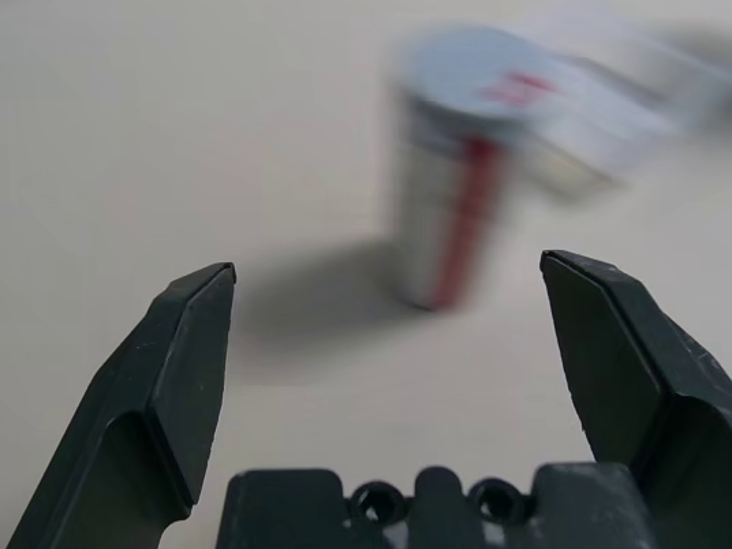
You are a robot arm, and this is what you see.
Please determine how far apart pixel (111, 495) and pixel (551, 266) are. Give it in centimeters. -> 9.4 cm or so.
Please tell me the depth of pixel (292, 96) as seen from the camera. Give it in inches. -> Pixel (292, 96) sits about 13.3 in away.
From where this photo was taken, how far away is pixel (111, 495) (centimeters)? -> The depth is 7.4 cm.
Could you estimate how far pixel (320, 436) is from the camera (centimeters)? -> 21.4 cm or so.
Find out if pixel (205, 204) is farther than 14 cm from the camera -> Yes
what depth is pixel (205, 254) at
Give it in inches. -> Maybe 10.4 in.
